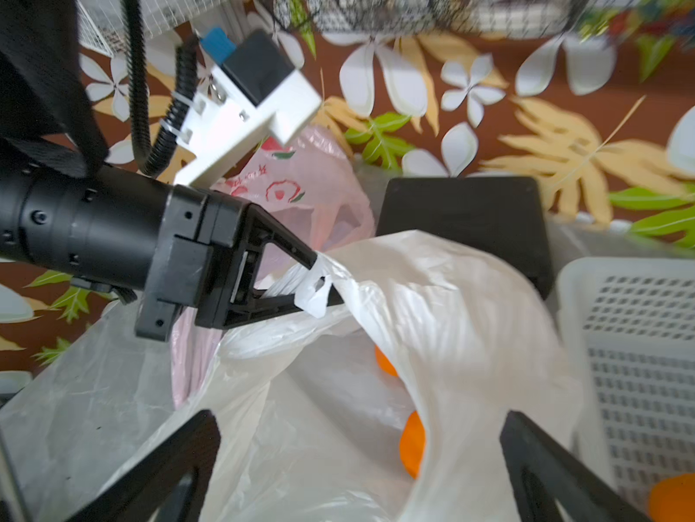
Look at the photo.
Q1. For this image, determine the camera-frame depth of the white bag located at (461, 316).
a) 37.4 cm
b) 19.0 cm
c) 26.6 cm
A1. b

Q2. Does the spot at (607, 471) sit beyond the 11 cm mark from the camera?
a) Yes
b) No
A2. a

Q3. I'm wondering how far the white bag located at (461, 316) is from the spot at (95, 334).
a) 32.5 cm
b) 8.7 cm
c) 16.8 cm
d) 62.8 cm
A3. d

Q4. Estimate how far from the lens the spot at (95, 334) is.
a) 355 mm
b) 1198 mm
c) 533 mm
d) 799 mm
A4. c

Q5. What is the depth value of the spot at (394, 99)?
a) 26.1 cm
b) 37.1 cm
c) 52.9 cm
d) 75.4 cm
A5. c

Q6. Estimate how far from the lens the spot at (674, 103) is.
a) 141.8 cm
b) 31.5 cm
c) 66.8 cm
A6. b

